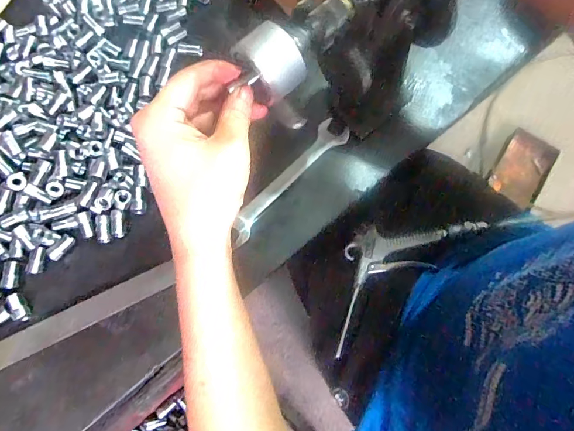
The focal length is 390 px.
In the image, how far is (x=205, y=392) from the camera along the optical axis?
24.3cm

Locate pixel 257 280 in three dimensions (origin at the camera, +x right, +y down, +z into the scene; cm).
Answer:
(-2.9, 6.5, 39.5)

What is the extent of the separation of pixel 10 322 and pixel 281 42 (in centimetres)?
35.3

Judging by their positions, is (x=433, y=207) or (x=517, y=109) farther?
(x=517, y=109)

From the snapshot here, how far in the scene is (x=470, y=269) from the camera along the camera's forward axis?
0.478 meters

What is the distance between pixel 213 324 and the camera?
0.806ft

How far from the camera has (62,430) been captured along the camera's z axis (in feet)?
1.190

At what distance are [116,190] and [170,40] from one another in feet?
0.649

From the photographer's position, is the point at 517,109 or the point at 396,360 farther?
the point at 517,109

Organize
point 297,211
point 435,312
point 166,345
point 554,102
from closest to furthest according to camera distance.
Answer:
point 166,345 < point 297,211 < point 435,312 < point 554,102

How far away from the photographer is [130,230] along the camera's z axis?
404mm

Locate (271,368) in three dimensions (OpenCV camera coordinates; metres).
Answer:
(-0.036, 0.348, 0.900)

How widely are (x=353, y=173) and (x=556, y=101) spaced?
936 millimetres

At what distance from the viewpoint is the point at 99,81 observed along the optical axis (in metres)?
0.442

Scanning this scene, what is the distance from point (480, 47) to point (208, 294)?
0.440 metres

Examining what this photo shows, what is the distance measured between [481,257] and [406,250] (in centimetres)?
8.8

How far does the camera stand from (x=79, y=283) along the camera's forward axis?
39.1 cm

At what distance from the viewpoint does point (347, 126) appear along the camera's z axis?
1.412 ft

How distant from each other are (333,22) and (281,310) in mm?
803

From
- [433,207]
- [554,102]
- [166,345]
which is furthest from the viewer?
[554,102]

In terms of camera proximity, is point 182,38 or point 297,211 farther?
point 182,38

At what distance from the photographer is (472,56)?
468 millimetres

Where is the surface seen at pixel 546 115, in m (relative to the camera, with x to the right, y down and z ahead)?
(0.701, -0.271, 1.064)
